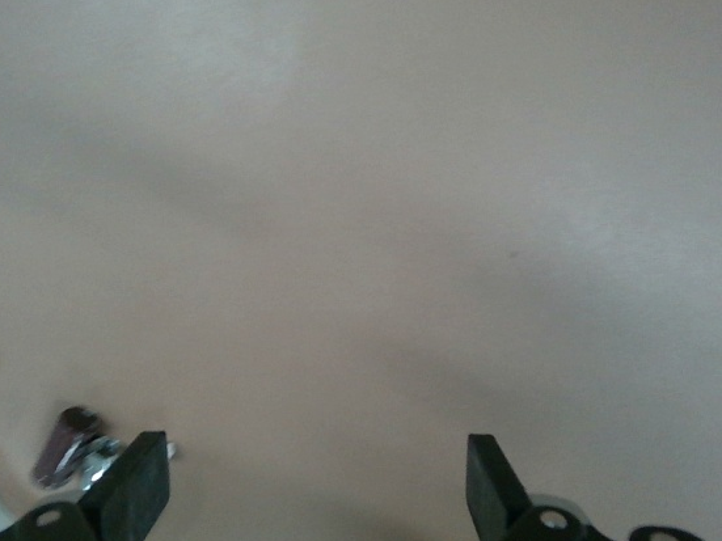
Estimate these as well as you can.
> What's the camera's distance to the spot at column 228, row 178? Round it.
Roughly 14 inches from the viewpoint.
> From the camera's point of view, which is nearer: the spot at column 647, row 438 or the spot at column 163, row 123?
I'd say the spot at column 163, row 123.
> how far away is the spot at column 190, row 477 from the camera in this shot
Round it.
Roughly 16 inches.
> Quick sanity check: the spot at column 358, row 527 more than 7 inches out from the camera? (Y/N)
Y.
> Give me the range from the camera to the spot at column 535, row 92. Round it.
It's roughly 13 inches from the lens.
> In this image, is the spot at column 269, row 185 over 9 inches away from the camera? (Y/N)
Y.
